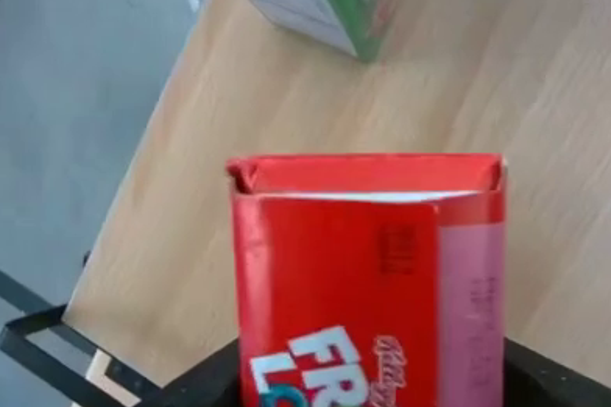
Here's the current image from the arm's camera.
Prompt: Wrist camera view: which way, up or down, to aim the gripper at the green cereal box @ 337,10?
Response: Pointing the TCP at the green cereal box @ 337,10 means moving it in the image up.

Prompt: Along the gripper's forward direction, how far do the fingertips have left to the green cereal box @ 337,10? A rough figure will do.
Response: The forward offset of the green cereal box @ 337,10 from the gripper's fingertips along the gripper's axis is 45 millimetres.

Prompt: In the wrist-mounted camera's picture, how far above or below the tool's aim does the red box @ 371,230 appear? A rough figure will do.
Response: To line the gripper up with the red box @ 371,230 in its own frame, it must move 37 millimetres up.

Prompt: how far left or right do the fingers have to go to be in line with the red box @ 371,230
A rough figure will do.
Response: I need to move sideways to line up with the red box @ 371,230, and the move is 4 millimetres to the left.

